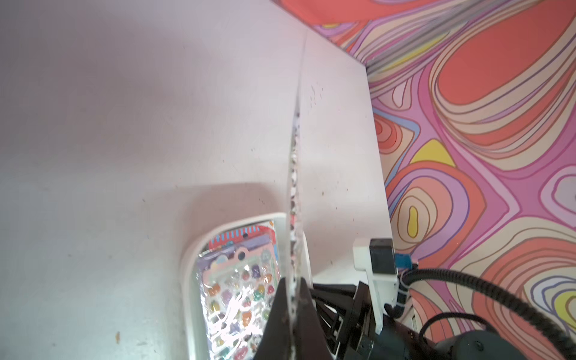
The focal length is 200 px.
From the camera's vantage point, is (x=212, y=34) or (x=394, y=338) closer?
(x=394, y=338)

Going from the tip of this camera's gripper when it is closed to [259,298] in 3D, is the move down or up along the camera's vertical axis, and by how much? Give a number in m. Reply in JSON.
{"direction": "down", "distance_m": 0.097}

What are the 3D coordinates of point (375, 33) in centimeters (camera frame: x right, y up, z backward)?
(25.4, 39.4, -58.8)

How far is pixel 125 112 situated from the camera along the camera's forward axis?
0.736 ft

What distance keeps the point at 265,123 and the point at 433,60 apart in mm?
578

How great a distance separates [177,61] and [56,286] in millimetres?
258

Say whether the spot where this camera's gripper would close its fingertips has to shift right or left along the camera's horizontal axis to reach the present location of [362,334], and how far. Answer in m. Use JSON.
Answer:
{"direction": "right", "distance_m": 0.080}

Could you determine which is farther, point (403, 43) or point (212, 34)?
point (403, 43)

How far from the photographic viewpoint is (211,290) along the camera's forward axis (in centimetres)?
22.5

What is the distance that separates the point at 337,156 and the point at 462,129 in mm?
365

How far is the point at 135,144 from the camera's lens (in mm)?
226

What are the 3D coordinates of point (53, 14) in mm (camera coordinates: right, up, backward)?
(-230, 149, -197)

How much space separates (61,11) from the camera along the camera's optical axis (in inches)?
7.92

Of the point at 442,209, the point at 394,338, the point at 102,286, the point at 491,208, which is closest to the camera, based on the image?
the point at 102,286

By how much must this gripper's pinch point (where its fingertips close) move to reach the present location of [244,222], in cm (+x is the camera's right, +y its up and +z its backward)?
(-5.6, -0.3, -16.3)

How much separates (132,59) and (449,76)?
2.398 feet

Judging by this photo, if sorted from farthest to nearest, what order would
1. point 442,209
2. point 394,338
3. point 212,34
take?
1. point 442,209
2. point 212,34
3. point 394,338

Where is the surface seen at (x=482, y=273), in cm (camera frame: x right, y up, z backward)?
(50.1, -23.3, -52.0)

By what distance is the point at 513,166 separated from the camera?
47.8 cm

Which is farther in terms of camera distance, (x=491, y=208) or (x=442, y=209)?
(x=442, y=209)

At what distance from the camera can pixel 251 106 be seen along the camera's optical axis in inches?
13.43

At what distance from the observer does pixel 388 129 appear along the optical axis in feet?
2.28

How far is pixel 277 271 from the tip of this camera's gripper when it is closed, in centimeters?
20.7

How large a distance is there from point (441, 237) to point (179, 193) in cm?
68.6

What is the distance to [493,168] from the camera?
19.76 inches

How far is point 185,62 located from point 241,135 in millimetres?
117

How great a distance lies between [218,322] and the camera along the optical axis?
0.23 m
